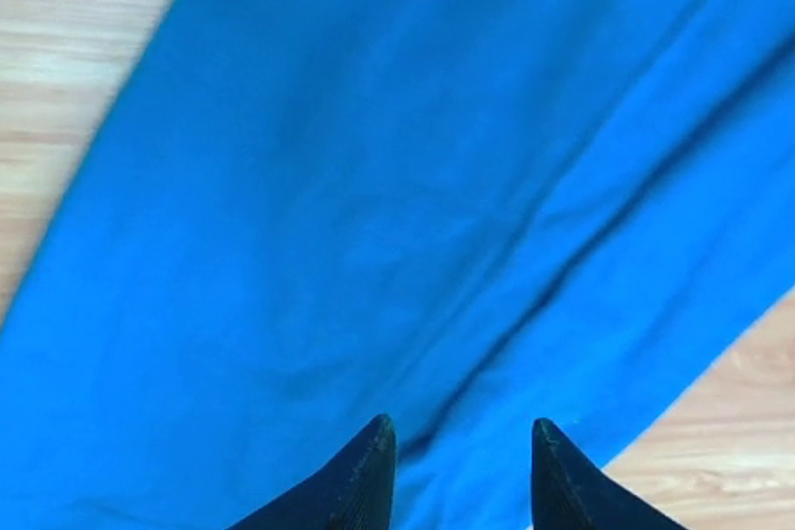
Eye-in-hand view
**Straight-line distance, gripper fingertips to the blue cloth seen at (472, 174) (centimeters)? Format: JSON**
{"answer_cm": 8.7}

